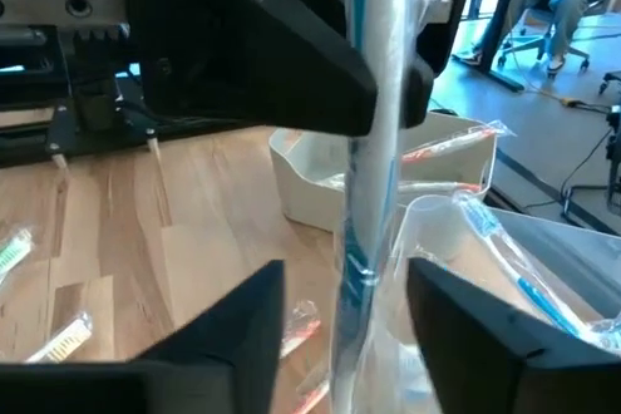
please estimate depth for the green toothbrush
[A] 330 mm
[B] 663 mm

[A] 330 mm

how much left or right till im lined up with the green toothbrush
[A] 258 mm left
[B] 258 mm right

[A] 258 mm left

